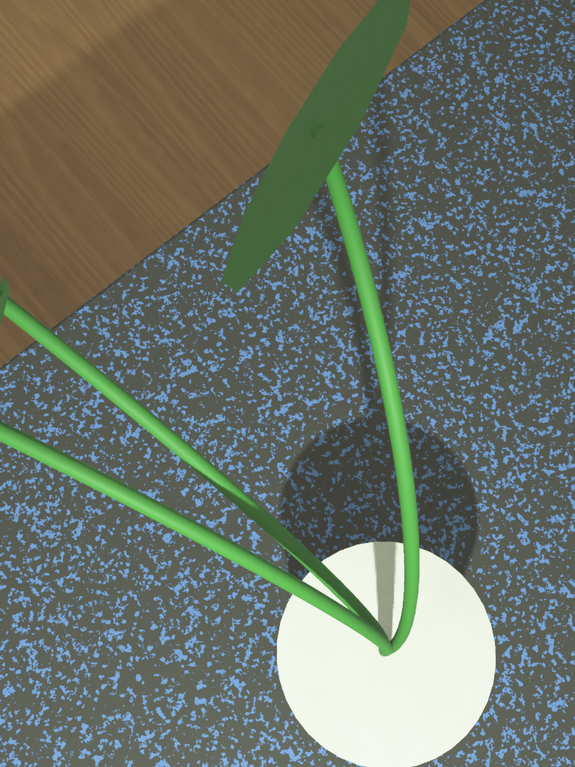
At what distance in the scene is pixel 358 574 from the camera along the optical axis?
0.370 m

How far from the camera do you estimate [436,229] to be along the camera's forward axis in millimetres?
486

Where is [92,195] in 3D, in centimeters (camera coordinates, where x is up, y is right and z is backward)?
(22.1, -22.9, -114.2)

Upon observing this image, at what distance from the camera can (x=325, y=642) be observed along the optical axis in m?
0.364

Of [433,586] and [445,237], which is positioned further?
[445,237]

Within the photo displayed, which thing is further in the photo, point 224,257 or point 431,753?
point 224,257

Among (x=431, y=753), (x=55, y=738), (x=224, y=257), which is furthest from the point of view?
(x=224, y=257)

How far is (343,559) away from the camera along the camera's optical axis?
0.372m

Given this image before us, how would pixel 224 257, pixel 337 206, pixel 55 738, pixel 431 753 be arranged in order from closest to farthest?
pixel 337 206
pixel 431 753
pixel 55 738
pixel 224 257

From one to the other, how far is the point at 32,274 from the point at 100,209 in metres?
0.110

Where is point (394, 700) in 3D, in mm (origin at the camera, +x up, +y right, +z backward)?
(-117, 40, -359)

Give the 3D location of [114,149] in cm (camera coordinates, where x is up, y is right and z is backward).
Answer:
(27.8, -20.6, -115.7)

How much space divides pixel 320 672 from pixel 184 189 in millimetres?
863

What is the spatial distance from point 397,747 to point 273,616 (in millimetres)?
99

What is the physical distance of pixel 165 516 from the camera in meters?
0.213

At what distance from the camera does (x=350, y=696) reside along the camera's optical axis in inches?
14.15

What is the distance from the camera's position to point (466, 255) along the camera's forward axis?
0.483m

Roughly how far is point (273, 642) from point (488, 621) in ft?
0.360

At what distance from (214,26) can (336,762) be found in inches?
39.00

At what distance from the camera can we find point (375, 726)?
1.171 feet

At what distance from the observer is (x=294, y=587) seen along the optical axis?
0.769 feet

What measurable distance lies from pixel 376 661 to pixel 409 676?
0.014m
